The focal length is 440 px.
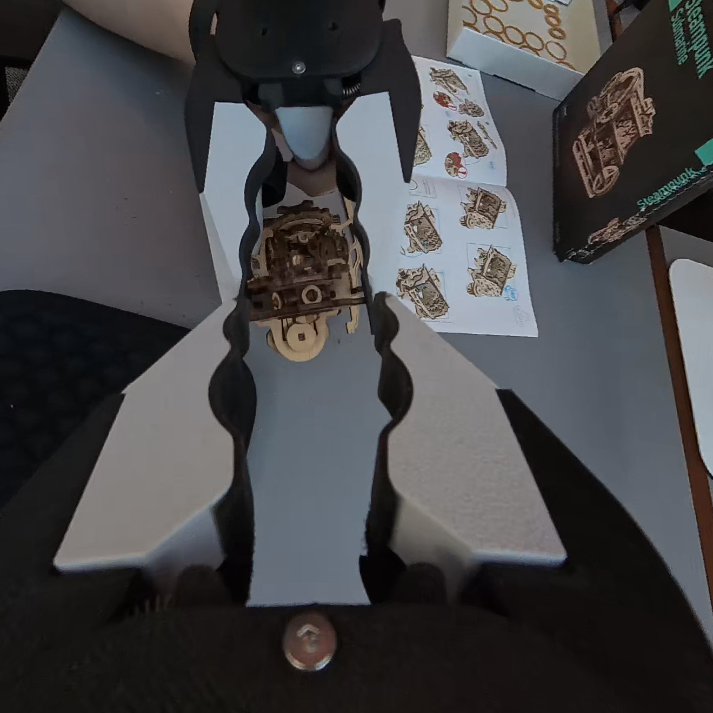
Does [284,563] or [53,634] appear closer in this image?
[53,634]

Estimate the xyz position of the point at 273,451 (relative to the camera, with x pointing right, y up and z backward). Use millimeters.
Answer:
(-55, -61, -282)

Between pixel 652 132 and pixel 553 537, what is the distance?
0.39 metres

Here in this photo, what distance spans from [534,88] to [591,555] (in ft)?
1.81

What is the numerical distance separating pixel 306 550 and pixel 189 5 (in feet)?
1.19

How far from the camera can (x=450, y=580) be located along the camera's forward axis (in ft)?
0.23

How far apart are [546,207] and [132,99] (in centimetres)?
38.4

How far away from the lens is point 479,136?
0.42 metres

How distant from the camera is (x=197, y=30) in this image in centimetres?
26.5

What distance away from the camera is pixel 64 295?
24.7 centimetres

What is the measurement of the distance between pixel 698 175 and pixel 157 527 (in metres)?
0.39

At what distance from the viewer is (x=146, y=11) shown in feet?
0.93

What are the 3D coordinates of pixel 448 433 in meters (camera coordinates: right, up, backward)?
(0.017, -0.014, -0.085)

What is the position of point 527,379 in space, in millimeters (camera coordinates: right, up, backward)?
(136, -17, -368)

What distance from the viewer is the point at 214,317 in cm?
11.5

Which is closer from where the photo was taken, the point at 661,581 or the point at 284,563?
the point at 661,581

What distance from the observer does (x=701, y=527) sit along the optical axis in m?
0.38

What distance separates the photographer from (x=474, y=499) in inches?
2.91

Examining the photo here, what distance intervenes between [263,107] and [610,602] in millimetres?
227

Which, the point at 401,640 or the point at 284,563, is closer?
the point at 401,640

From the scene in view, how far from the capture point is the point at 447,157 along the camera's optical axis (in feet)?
1.32
